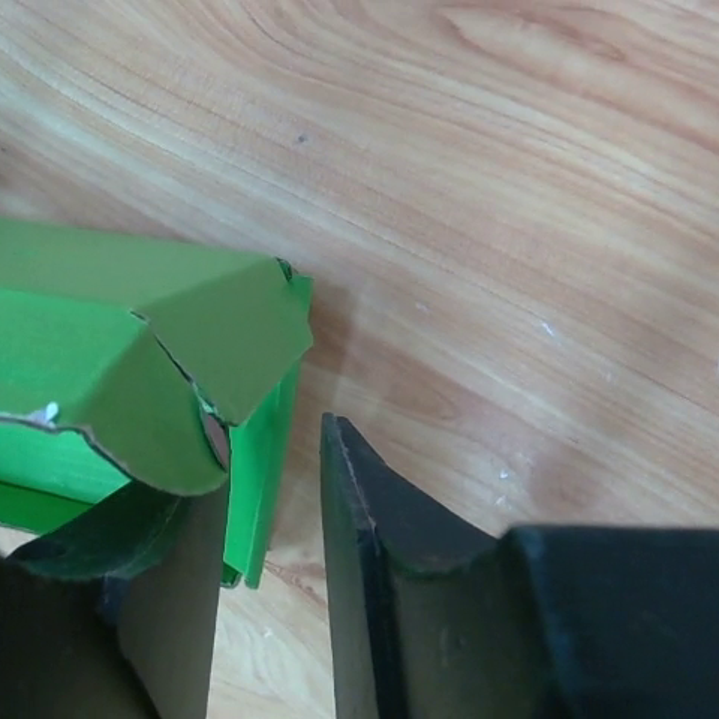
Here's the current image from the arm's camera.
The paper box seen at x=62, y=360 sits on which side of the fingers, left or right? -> For the paper box seen at x=62, y=360, it's left.
